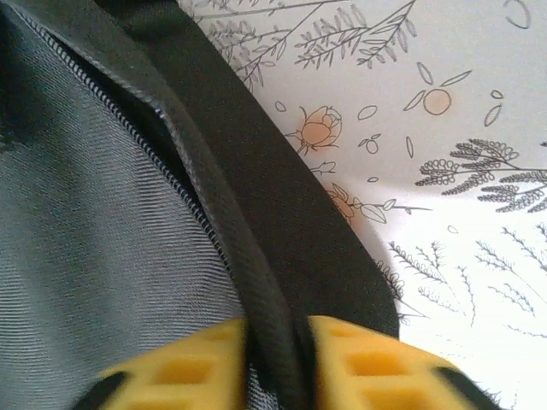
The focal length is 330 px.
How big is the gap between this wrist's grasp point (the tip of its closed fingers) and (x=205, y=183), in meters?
0.05

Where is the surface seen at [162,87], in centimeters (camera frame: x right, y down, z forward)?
(-4.3, -4.5, 12.6)

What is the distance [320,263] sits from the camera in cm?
14.4

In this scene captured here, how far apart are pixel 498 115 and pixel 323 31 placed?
7.4 centimetres

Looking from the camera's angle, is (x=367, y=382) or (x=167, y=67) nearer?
(x=367, y=382)

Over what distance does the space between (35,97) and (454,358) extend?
233mm

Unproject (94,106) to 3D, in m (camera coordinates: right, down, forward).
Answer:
(-0.086, -0.047, 0.157)

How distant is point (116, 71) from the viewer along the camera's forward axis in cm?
12.5

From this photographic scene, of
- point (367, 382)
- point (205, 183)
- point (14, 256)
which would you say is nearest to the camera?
point (367, 382)

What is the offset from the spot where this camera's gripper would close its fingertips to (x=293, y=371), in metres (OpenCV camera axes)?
(0.003, 0.003, -0.016)

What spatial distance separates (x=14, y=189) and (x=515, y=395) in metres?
0.26

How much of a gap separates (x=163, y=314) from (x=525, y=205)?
159 mm

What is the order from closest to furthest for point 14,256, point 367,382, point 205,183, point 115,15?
point 367,382
point 205,183
point 115,15
point 14,256

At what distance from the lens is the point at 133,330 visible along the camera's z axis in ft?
0.56

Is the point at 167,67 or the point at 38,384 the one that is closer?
the point at 167,67

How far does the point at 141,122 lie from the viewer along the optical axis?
13.6 centimetres

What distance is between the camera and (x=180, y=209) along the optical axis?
0.15 metres

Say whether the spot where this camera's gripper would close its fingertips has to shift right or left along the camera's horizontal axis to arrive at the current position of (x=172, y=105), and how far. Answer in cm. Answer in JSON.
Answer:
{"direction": "left", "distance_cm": 3.8}

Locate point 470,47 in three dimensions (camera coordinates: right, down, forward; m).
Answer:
(0.067, -0.054, 0.114)

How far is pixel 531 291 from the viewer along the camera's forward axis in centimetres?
12.0

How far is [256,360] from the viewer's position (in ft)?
0.28

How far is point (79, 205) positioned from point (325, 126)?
13.3cm

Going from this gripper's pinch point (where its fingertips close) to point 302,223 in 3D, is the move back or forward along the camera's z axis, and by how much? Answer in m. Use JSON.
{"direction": "forward", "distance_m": 0.054}

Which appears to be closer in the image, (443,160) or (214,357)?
(214,357)

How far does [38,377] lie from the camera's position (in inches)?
7.45

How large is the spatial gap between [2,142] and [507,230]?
240mm

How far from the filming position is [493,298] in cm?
12.7
